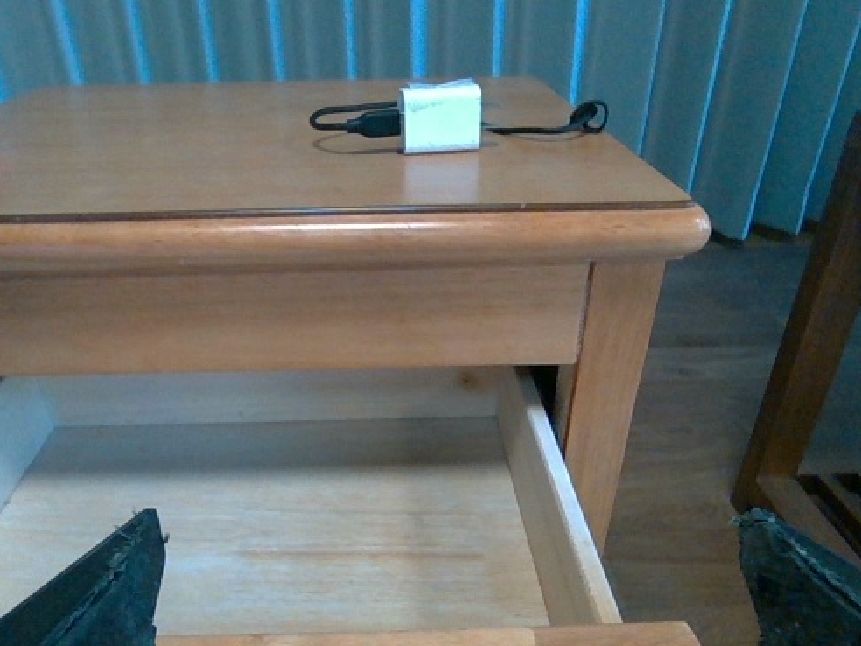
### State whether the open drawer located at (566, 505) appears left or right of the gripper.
right

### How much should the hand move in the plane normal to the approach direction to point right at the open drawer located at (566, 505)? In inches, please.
3.2 to the right; 6.1 down

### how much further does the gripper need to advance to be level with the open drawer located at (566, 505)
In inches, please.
7.3

